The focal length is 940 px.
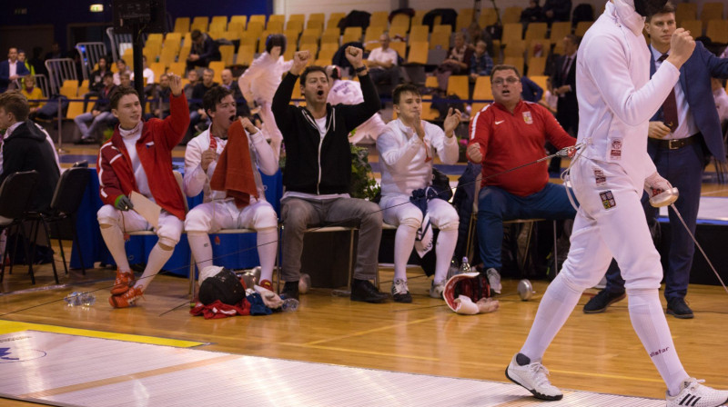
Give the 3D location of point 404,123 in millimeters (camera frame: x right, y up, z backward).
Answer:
(246, 489, -5699)

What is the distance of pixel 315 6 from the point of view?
17.0 metres

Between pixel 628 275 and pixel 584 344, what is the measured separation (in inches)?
50.8

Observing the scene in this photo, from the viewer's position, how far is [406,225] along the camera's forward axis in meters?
5.39

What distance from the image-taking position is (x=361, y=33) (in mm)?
14758

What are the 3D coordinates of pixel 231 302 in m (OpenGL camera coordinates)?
(-0.71, -0.53, -5.02)

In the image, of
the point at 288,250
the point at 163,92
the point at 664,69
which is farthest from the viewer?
the point at 163,92

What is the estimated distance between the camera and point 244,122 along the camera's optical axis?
5434 millimetres

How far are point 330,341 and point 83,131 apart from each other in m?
10.7

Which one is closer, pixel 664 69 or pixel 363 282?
pixel 664 69

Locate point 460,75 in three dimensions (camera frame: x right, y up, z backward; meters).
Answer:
(1.24, 1.64, -12.05)

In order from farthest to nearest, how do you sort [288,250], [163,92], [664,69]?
[163,92]
[288,250]
[664,69]

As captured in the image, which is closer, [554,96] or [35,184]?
[35,184]

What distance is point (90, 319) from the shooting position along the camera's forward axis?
4.94 meters

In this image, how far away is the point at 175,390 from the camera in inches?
130

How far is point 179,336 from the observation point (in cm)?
441

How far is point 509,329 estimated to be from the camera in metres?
4.52

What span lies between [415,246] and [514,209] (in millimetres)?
621

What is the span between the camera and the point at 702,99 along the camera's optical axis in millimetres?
4629

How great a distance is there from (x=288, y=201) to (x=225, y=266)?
93 centimetres

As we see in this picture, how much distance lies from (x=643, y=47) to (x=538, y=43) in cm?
970

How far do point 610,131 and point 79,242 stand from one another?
4.59 m

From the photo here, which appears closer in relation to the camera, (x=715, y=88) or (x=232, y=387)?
(x=232, y=387)
